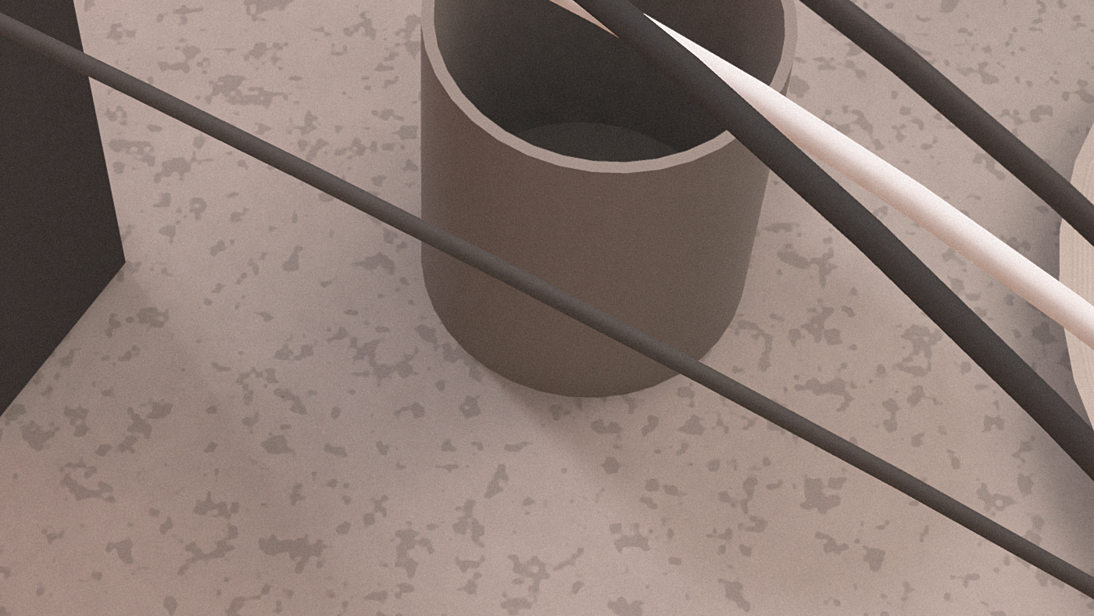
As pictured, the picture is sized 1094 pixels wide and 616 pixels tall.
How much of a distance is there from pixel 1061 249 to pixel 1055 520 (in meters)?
0.072

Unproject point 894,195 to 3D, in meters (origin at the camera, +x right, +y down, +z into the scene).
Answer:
(0.054, -0.017, 0.372)

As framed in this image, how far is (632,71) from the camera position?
0.655 m

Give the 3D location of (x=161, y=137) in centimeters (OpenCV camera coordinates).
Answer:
(-10.8, -4.8, 67.4)

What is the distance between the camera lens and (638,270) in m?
0.584

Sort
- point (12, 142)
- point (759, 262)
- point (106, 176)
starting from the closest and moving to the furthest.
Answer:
point (12, 142) < point (106, 176) < point (759, 262)

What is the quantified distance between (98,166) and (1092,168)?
0.266m

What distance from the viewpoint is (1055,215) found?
0.674 metres

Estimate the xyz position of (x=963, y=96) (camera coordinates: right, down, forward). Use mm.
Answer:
(68, -35, 394)

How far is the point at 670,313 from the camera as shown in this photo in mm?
609

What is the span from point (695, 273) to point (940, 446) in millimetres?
89

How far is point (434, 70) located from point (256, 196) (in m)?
0.122

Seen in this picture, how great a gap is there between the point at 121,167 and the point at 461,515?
0.468 ft

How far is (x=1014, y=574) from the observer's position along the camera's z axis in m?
0.616

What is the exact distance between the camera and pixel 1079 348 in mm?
625

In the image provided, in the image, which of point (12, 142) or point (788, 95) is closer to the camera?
point (12, 142)

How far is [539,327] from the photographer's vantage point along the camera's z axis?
61.0 cm

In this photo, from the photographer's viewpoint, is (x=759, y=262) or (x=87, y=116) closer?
(x=87, y=116)

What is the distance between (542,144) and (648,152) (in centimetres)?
3.0

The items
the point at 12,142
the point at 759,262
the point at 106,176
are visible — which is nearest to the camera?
the point at 12,142

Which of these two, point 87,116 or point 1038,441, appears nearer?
point 87,116

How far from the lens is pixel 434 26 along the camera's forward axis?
0.580 meters

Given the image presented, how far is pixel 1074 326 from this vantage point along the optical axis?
370 mm
